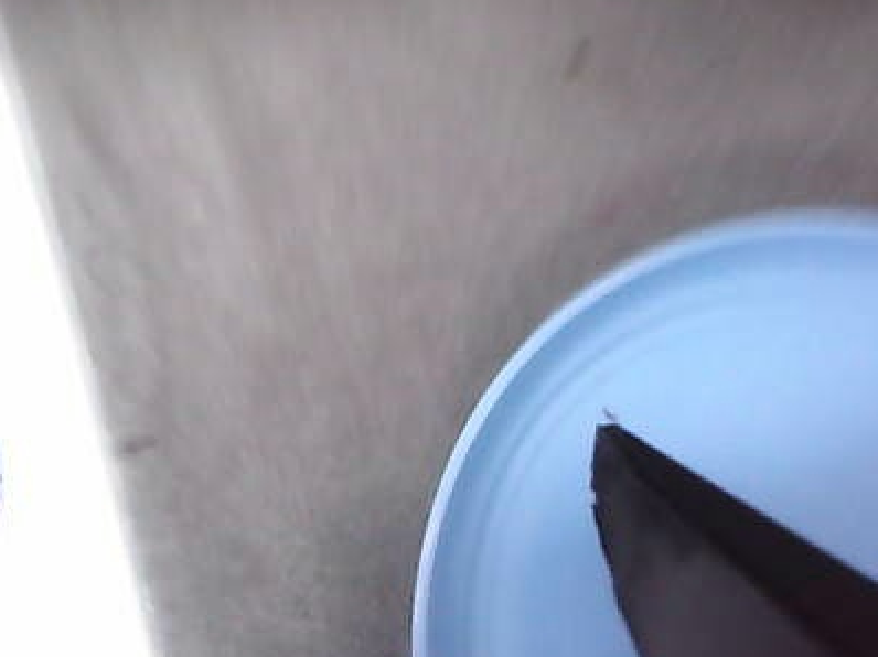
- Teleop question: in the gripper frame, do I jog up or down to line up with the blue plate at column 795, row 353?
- down
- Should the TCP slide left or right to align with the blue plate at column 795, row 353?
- right
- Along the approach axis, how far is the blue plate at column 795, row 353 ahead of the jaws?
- 10.7 centimeters
